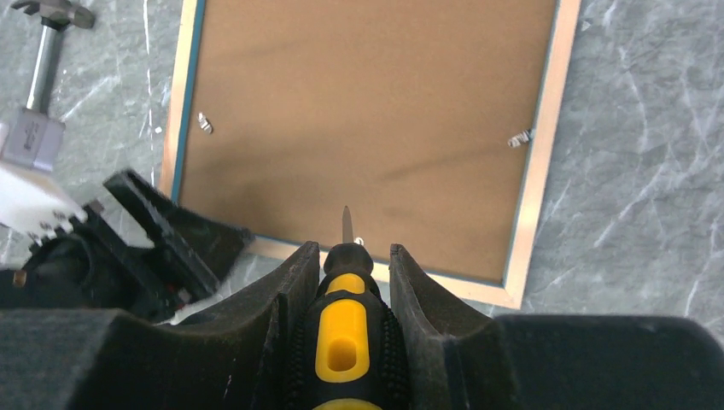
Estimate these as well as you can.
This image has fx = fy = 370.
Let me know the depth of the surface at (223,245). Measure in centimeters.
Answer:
28.9
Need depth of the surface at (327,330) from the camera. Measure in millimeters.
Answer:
90
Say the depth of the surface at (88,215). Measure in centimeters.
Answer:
22.4
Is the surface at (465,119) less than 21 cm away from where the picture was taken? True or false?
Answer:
false
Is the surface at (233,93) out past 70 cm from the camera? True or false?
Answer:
false
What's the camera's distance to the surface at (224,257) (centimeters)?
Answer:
28.3
